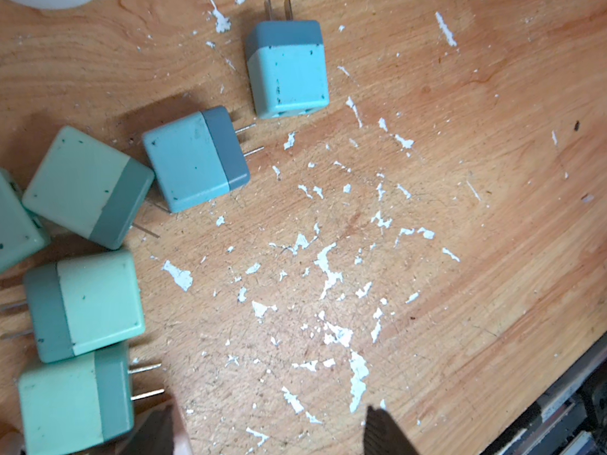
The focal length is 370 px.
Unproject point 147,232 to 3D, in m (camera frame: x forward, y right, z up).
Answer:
(0.193, -0.086, -0.003)

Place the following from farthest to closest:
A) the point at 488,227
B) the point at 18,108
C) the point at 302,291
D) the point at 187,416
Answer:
the point at 488,227, the point at 302,291, the point at 187,416, the point at 18,108

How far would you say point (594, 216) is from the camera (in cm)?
37.0

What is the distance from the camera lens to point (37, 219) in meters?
0.158

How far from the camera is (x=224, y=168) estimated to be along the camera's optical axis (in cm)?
18.6

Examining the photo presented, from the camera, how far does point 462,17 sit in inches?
11.58

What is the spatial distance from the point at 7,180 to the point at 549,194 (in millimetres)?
393

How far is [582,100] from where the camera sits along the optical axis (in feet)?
1.181

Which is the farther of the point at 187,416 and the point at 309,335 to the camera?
the point at 309,335

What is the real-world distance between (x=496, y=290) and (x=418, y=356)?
8.8 cm

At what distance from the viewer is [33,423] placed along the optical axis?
0.499ft

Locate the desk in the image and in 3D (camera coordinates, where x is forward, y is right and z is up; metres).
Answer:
[500, 100], at (0.314, 0.156, 0.097)

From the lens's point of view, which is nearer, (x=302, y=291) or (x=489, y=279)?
(x=302, y=291)

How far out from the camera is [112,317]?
16.4 centimetres

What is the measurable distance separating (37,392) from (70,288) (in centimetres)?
4.5

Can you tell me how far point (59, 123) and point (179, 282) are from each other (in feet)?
0.328

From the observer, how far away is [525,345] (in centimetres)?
33.2

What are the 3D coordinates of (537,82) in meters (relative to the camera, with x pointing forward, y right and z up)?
(0.334, 0.197, 0.116)
